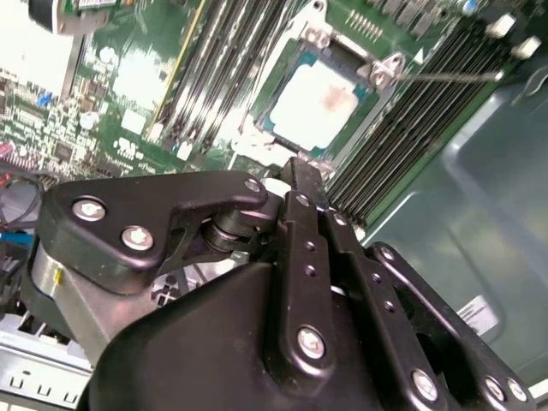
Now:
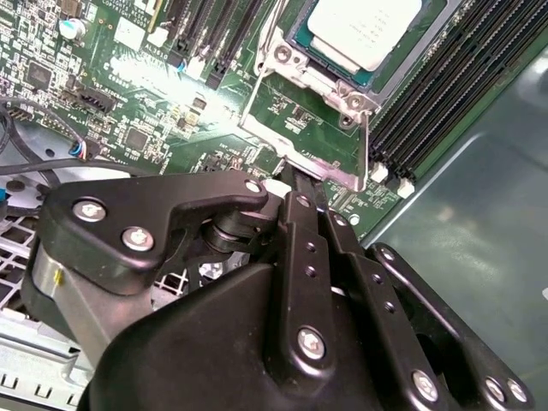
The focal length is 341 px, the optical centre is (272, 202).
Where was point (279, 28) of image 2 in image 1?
[250, 116]
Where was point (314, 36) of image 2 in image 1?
[275, 125]
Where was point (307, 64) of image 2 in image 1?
[273, 142]
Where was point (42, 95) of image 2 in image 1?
[65, 165]
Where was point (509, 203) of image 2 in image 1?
[426, 256]
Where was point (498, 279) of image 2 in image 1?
hidden
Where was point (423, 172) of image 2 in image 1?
[372, 220]
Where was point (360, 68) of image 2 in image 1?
[315, 147]
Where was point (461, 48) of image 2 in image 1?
[395, 128]
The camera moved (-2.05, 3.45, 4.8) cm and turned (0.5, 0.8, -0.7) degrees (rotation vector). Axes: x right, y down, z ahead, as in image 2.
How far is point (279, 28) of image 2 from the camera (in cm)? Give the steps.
In image 1: (250, 116)
Lens distortion: small
Without the rotation = (250, 116) rotated by (-0.5, -0.8, 0.7) degrees = (246, 119)
Disparity in y = 119 - 28 = 91 px
Pixels from centre = 119 - 202 = -83 px
Depth = (focal length * move down - pixels from centre * move ahead) / disparity = (341 * 3.45 - (-83) * 4.8) / 91 = (1176.45 - (-398.4)) / 91 = 1574.85 / 91 = 17.3 cm
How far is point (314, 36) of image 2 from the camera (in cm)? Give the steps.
In image 1: (275, 125)
Lens distortion: small
Without the rotation = (275, 125) rotated by (-0.5, -0.8, 0.7) degrees = (271, 128)
Disparity in y = 128 - 36 = 92 px
Pixels from centre = 128 - 202 = -74 px
Depth = (focal length * move down - pixels from centre * move ahead) / disparity = (341 * 3.45 - (-74) * 4.8) / 92 = (1176.45 - (-355.2)) / 92 = 1531.65 / 92 = 16.6 cm
